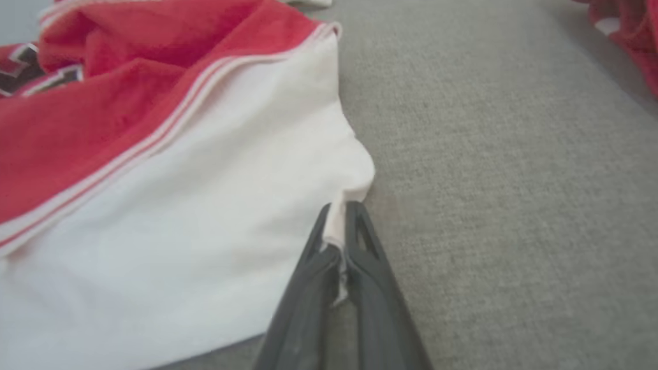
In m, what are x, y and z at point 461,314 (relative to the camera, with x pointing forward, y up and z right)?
(0.084, -0.037, 0.038)

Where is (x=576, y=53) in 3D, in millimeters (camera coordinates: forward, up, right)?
(159, 71, 133)

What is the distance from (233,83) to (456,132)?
96mm

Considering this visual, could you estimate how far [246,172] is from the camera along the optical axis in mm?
122

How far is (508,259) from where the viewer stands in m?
0.09

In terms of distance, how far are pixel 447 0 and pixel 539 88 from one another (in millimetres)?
124

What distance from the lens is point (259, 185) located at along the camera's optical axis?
0.387 feet

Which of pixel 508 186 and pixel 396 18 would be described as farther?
pixel 396 18

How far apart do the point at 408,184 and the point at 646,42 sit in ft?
0.48

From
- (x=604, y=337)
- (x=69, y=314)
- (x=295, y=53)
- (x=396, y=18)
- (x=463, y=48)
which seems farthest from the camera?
(x=396, y=18)

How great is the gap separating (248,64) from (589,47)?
180mm

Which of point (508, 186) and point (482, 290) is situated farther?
point (508, 186)

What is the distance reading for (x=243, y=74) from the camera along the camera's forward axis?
0.453ft

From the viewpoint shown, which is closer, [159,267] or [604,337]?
[604,337]

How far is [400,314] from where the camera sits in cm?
6.3

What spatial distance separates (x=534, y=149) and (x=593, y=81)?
0.06 m

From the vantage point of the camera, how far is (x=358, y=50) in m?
0.19

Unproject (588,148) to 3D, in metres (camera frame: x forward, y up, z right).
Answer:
(0.115, 0.015, 0.102)

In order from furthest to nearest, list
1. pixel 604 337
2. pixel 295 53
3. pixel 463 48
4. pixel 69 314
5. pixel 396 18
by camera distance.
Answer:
pixel 396 18 > pixel 463 48 > pixel 295 53 > pixel 69 314 > pixel 604 337

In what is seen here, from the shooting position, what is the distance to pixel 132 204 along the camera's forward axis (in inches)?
4.59

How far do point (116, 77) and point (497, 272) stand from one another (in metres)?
0.17

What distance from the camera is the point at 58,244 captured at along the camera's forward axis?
0.371ft

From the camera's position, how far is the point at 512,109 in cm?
13.4
